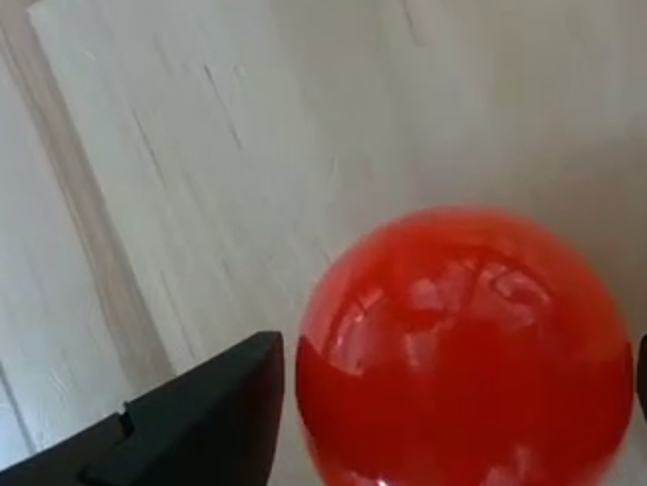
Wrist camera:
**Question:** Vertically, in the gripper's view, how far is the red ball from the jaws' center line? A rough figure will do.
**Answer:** Up 1cm.

